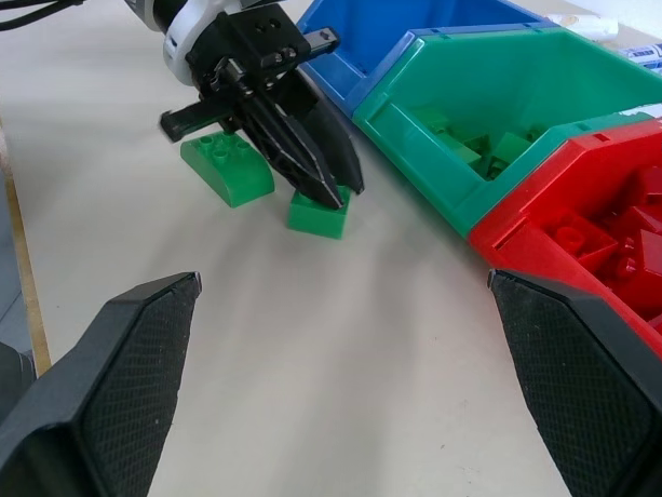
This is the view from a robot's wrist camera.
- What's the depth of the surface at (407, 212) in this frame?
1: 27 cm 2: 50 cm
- 1
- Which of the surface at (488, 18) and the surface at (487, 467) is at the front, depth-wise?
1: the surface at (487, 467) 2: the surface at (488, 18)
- 1
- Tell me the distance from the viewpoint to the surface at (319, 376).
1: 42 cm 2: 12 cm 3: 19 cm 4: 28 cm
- 3
